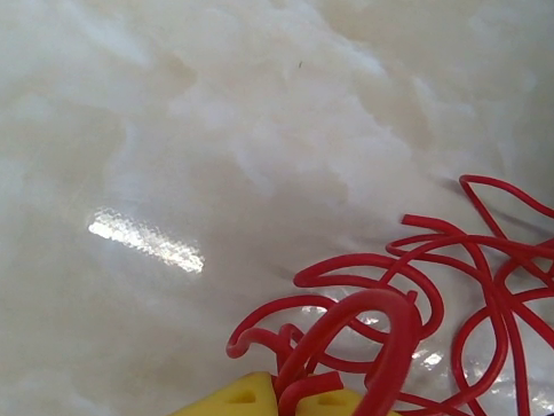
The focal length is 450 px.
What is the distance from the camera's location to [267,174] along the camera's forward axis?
0.128 m

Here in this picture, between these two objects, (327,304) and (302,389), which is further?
(327,304)

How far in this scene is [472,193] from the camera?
129 mm

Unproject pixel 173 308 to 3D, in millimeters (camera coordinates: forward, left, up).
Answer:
(122, 28, -28)

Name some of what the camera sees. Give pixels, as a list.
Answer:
- red cable (474, 304)

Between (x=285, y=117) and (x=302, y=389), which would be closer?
(x=302, y=389)

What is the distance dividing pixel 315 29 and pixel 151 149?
59mm

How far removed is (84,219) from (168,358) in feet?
0.145

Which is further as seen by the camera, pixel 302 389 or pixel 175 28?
pixel 175 28

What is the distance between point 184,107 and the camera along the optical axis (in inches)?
5.07

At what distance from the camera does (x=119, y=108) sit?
0.128 metres

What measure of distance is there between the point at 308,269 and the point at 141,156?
0.056 meters

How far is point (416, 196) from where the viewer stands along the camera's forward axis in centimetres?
12.9

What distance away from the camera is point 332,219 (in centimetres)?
12.7

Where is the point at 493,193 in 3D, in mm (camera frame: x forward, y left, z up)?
(130, -63, 4)

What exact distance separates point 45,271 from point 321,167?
0.265 ft

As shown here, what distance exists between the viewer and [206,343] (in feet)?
0.397

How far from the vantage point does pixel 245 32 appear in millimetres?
133
